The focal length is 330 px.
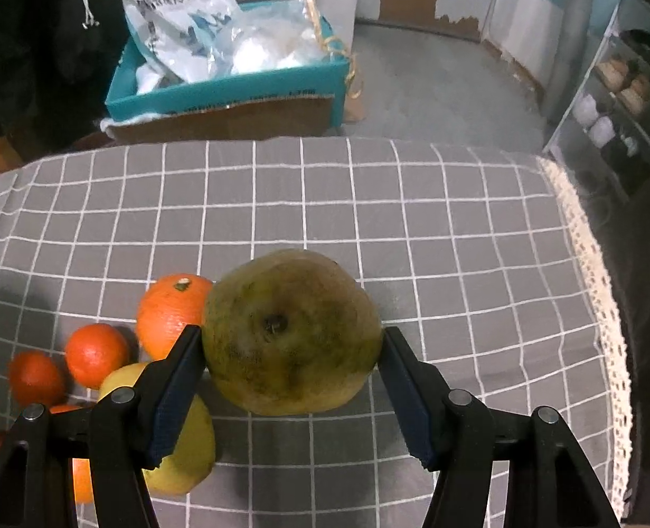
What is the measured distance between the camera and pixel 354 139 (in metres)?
0.268

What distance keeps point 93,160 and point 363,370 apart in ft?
0.998

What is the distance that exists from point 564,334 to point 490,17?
173.8cm

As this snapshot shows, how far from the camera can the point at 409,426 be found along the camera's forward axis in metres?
0.078

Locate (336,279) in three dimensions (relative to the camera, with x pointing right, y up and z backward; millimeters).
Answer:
(4, -5, -99)

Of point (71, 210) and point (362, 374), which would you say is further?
point (71, 210)

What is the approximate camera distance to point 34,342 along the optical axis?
0.582 feet

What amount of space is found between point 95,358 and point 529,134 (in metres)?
1.300

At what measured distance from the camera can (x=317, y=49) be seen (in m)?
0.375

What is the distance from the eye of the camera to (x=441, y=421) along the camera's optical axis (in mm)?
69

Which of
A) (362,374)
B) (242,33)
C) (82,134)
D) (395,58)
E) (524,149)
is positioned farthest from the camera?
(395,58)

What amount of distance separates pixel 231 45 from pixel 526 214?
17.16 inches

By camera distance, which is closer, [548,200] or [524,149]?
[548,200]

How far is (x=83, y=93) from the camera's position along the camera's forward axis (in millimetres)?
482

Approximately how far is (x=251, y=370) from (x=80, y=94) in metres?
0.750

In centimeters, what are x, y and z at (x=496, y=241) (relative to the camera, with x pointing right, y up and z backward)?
(14.9, 1.8, -25.3)

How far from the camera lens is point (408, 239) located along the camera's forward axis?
253 mm

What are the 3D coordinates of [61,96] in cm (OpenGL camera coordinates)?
(-54.8, 35.3, -44.9)

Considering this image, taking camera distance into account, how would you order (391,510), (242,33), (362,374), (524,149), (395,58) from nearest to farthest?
(362,374)
(391,510)
(242,33)
(524,149)
(395,58)

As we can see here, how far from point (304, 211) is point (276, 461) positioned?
0.183 metres

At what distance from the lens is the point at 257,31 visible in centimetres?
37.2

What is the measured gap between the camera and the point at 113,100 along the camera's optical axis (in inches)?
13.62

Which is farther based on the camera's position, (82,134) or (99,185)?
(82,134)
